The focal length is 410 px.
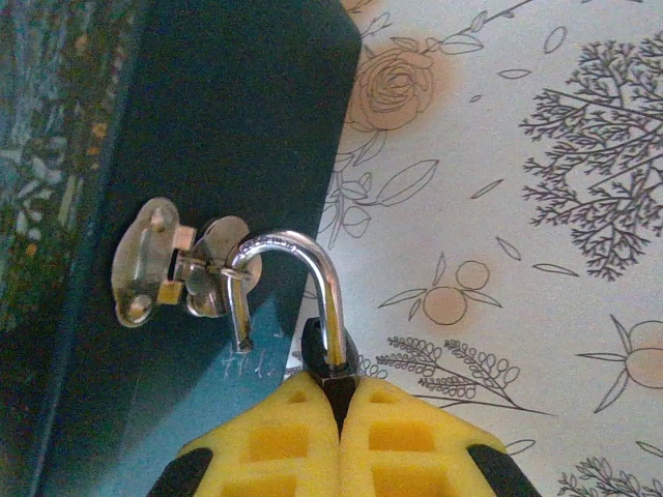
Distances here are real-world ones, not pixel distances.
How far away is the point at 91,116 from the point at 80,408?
1.81 inches

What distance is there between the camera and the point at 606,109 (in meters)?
0.099

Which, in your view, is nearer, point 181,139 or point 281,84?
point 181,139

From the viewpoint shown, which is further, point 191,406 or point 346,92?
point 346,92

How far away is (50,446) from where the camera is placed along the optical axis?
0.062 m

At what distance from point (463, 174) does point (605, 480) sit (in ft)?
0.265

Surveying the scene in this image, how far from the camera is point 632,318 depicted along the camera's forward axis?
0.302 ft

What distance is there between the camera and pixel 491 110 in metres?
0.110

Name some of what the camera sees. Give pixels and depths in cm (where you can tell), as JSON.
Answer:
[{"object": "chrome shackle", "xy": [312, 260]}, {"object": "metal hasp", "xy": [171, 264], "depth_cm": 7.5}, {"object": "blue starry-night tin", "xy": [208, 124], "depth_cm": 7.4}, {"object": "padlock", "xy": [329, 355], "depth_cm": 8.7}]

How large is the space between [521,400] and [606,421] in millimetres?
18

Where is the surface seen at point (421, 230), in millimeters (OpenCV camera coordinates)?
(25, -5, 115)

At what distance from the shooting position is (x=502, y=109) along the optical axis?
4.29 inches

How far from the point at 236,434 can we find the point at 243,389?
42mm

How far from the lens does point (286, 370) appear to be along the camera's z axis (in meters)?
0.128

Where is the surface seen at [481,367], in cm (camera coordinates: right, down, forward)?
(3.8, 3.1, 10.5)

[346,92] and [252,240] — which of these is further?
[346,92]

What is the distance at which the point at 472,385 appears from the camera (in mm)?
105

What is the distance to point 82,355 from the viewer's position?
0.204 ft
